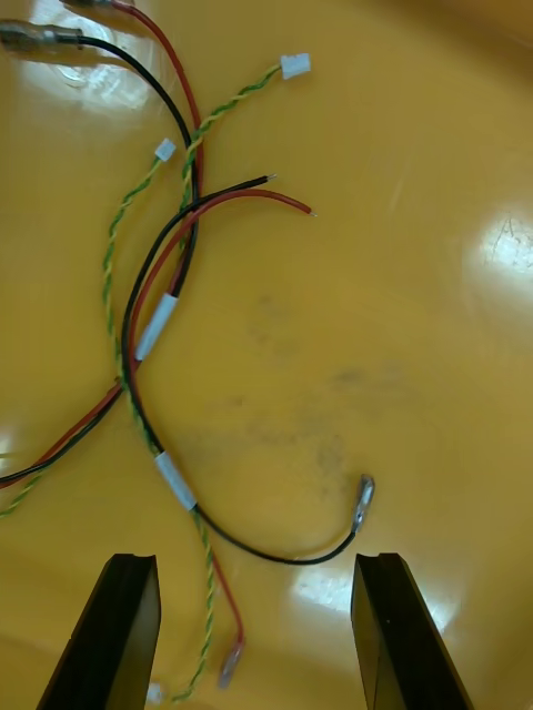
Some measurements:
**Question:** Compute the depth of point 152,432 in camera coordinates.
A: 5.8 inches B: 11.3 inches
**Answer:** A

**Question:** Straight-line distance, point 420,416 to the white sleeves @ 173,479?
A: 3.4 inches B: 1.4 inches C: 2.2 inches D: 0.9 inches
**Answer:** A

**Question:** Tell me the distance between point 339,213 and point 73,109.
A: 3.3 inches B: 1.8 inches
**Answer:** A

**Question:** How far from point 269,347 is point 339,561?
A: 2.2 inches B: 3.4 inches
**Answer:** B

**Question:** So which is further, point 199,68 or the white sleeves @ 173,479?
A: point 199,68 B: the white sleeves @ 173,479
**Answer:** B

